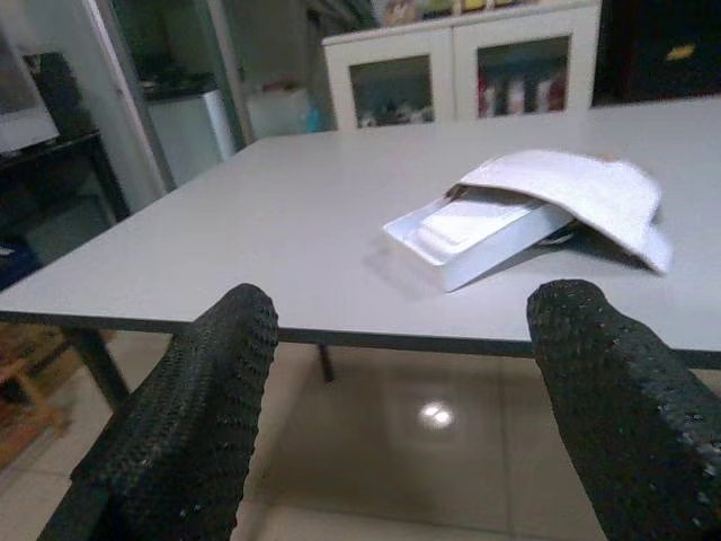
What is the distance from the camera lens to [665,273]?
36.4 centimetres

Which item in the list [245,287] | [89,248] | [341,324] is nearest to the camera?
[245,287]

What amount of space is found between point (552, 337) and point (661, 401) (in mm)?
31

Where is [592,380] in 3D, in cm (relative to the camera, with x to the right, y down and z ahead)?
(3.8, 1.9, 7.6)

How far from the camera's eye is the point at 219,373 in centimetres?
7.0

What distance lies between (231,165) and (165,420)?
0.871 metres

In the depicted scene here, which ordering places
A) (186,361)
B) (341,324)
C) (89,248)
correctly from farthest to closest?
(89,248) → (341,324) → (186,361)

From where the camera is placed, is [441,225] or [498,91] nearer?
[441,225]

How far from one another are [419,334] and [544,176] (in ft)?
0.637

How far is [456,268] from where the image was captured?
0.380m

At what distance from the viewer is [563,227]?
0.428 metres

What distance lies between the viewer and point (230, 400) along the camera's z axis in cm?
7.3

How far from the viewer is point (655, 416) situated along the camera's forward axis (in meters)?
0.060

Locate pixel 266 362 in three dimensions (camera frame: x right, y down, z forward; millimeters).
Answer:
(-20, 19, 94)

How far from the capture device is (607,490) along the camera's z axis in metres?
0.071

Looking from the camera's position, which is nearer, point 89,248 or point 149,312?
point 149,312

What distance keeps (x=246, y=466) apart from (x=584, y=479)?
59mm

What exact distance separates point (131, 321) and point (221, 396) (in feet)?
1.353

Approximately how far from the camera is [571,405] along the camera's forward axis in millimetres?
83

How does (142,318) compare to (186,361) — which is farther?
(142,318)

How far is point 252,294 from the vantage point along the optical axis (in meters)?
0.096

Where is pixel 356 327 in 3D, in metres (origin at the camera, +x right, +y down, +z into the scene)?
(-0.006, 0.047, 0.367)
